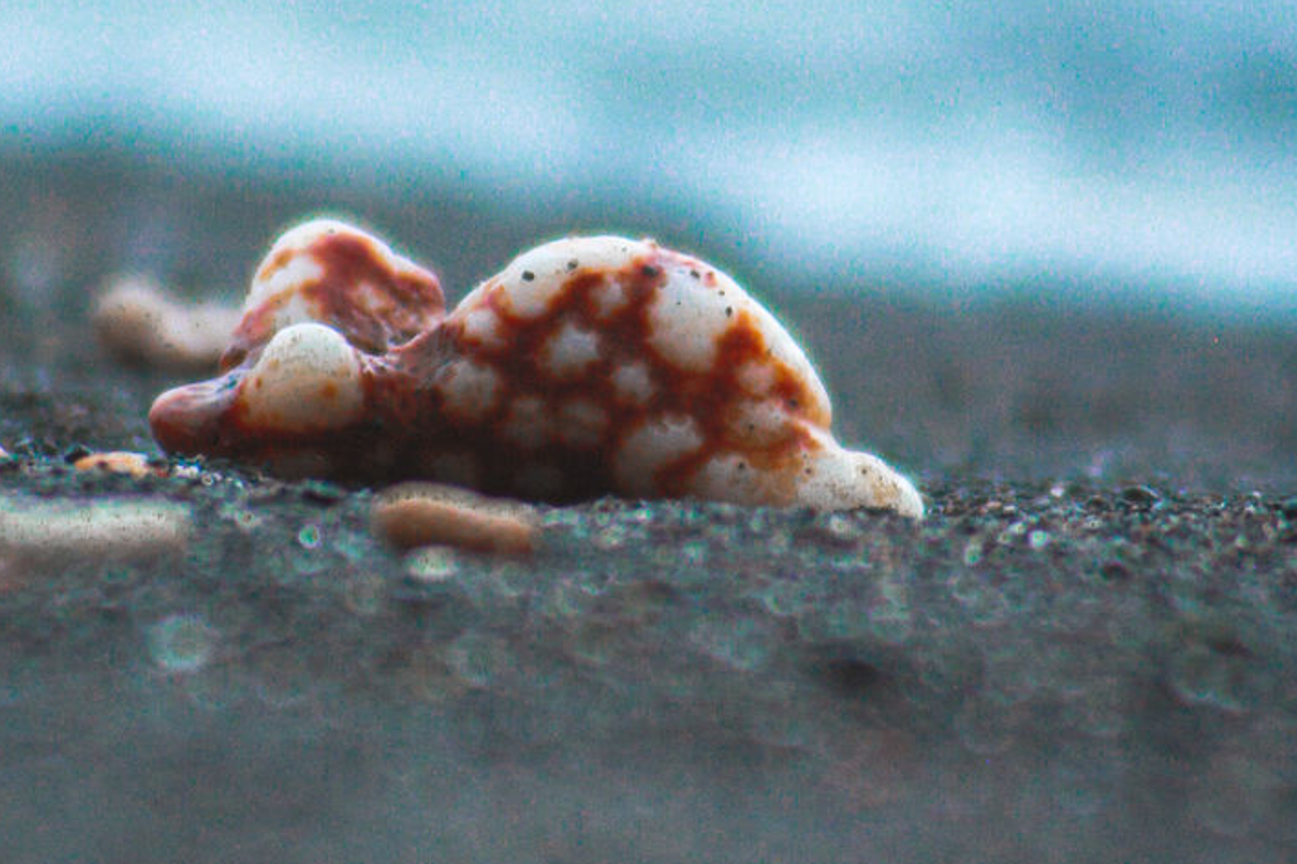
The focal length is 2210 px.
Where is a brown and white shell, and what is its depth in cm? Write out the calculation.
Pixel: (523, 378)
Endpoints: (164, 393), (912, 485)
Size in pixels = √((912 − 164)² + (485 − 393)²) = 754 px
Actual size ≈ 5.6 cm
Distance from the camera = focal length × actual size ÷ size in pixels = 2210 × 5.6 ÷ 754 = 16.4 cm
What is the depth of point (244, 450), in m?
0.172
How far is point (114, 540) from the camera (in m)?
0.135
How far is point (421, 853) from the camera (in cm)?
10.5
